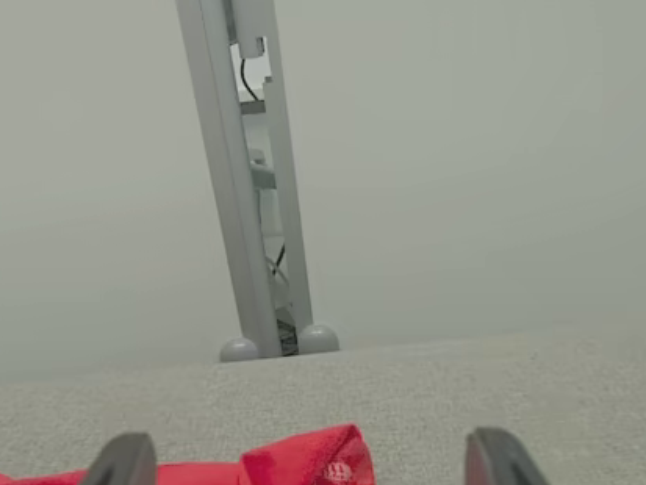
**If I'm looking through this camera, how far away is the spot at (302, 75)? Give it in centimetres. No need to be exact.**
67

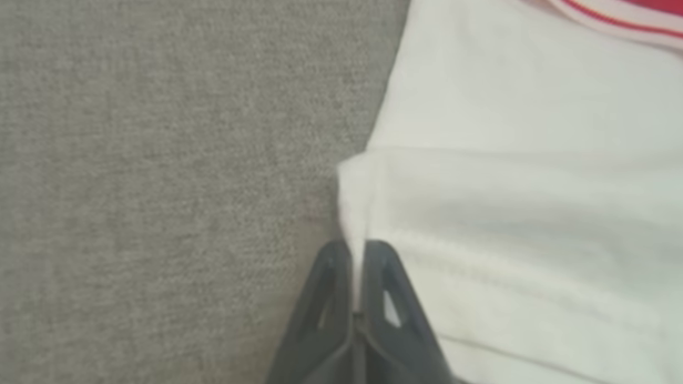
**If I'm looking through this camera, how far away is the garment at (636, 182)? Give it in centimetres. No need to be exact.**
11

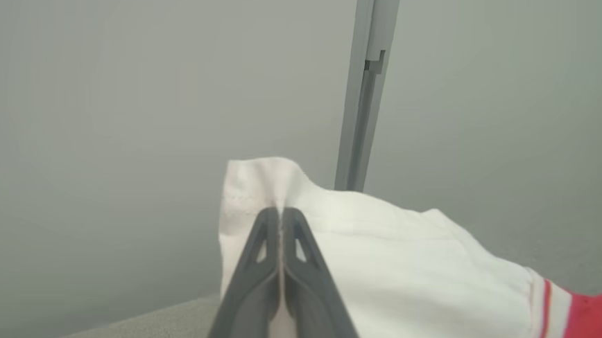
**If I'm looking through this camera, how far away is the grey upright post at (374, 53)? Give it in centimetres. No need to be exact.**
52

